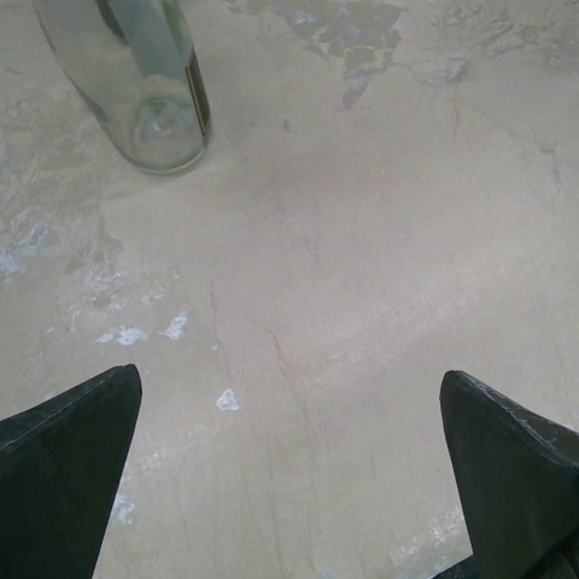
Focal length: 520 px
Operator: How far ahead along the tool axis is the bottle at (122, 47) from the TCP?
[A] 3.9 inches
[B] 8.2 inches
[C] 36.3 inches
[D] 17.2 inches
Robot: B
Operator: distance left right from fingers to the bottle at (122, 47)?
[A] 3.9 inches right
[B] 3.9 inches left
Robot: B
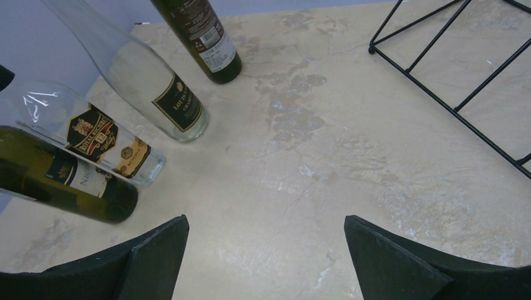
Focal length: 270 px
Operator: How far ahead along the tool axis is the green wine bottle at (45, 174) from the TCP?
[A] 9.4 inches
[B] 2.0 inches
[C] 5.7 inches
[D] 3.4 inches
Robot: C
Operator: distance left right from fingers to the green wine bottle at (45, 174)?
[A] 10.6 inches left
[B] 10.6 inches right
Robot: A
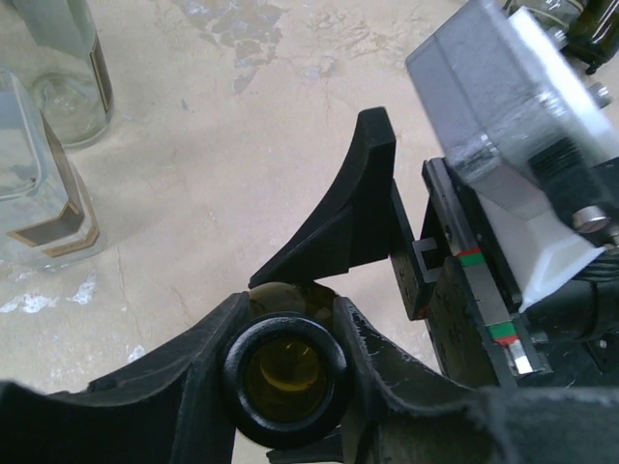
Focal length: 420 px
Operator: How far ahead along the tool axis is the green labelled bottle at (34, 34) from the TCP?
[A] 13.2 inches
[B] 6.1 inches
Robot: B
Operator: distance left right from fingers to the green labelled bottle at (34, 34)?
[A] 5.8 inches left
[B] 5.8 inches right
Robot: A
